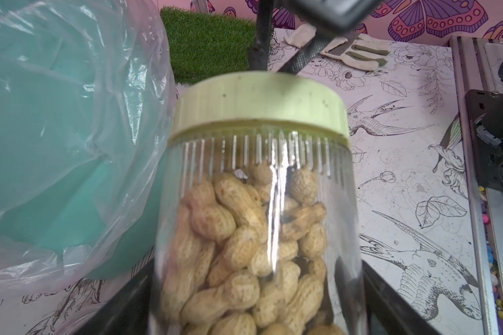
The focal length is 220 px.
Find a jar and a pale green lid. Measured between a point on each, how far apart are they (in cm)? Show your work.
Jar: at (259, 279), depth: about 6.0 cm
Pale green lid: at (248, 95), depth: about 6.7 cm
Offset across the image: about 5.0 cm
Depth offset = 6.7 - 6.0 = 0.7 cm
Distance = sqrt(offset across the image^2 + depth offset^2) = sqrt(5.0^2 + 0.7^2) = 5.0 cm
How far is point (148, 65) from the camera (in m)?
0.172
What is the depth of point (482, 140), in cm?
33.6
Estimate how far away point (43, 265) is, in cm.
17.1
